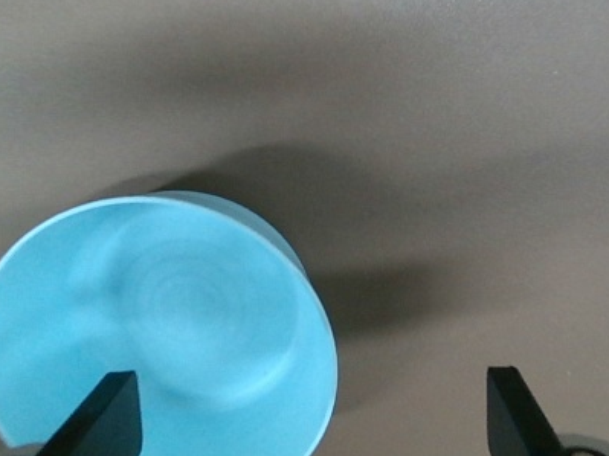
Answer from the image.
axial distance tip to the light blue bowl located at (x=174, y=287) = 70 mm.
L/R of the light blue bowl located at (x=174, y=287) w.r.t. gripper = Left.
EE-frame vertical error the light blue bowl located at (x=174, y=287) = 4 mm up.
